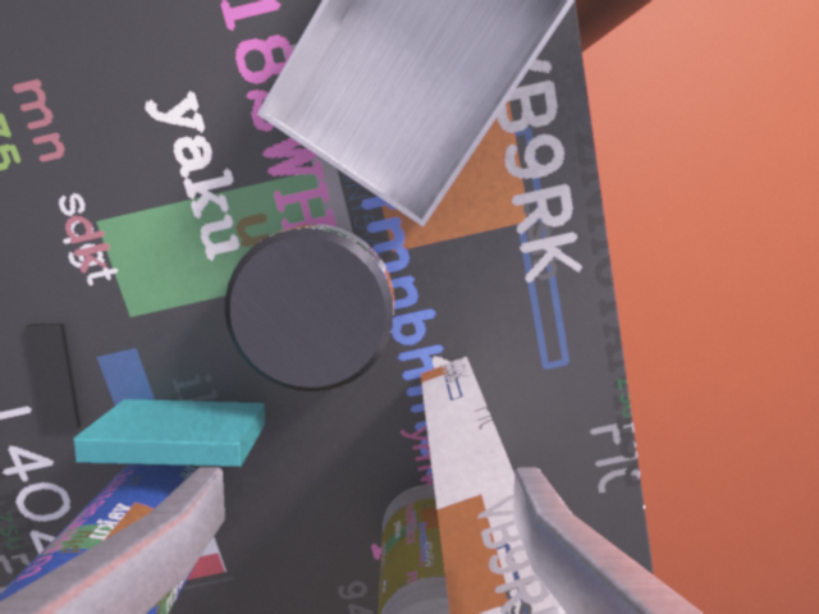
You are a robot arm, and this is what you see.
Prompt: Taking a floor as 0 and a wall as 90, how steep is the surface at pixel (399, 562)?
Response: 90°

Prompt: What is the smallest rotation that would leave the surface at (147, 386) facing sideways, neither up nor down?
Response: 90°

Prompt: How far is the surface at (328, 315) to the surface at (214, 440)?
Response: 84 millimetres

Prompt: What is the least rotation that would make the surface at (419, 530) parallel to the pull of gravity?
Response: 0°

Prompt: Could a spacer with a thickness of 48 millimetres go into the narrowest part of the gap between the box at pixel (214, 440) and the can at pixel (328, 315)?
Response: No

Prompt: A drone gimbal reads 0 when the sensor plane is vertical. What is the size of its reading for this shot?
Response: 77°

